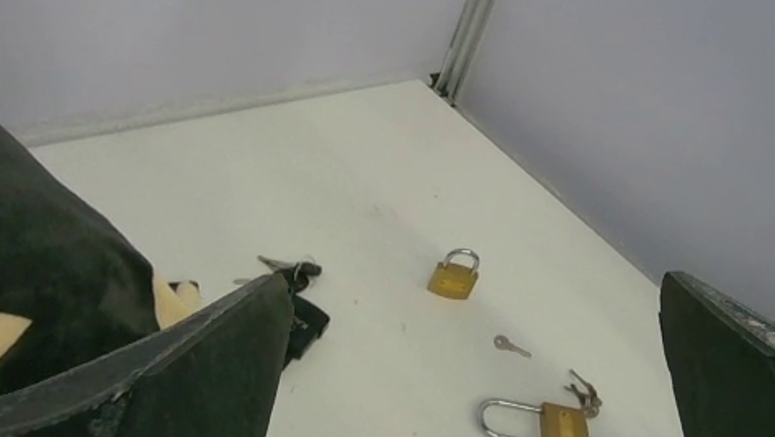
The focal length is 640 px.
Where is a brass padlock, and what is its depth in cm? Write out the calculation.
Location: (452, 282)
Endpoints: (438, 264), (475, 283)
Apparent size = sqrt((475 - 438)^2 + (283 - 264)^2) = 42 px
Actual size ≈ 4.6 cm
Depth = focal length * actual size / apparent size = 640 * 4.6 / 42 = 70.1 cm
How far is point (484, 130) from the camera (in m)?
1.11
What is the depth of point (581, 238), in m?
0.90
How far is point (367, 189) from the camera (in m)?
0.81
